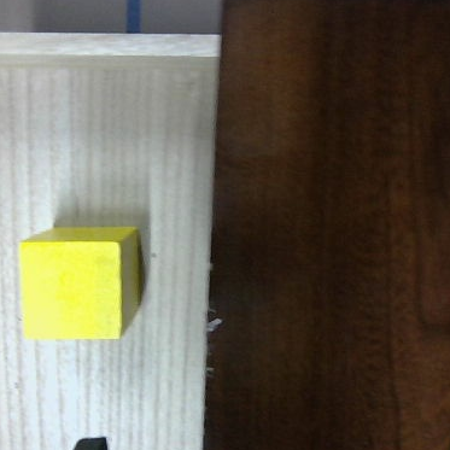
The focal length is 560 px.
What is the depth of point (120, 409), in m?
0.353
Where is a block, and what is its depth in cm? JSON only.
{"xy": [80, 272], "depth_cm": 27.7}
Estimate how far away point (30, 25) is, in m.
0.419
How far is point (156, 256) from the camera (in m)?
0.335
